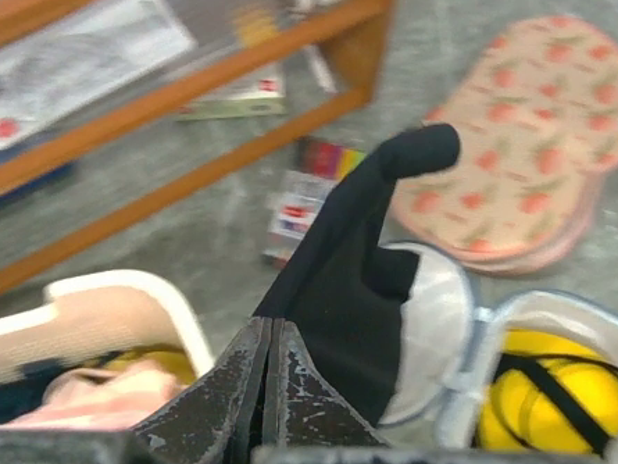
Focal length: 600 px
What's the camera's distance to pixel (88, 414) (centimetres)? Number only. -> 43.5
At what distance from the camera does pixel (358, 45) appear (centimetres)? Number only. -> 57.9
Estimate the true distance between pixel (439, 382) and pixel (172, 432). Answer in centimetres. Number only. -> 39.3
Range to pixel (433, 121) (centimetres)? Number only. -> 62.0
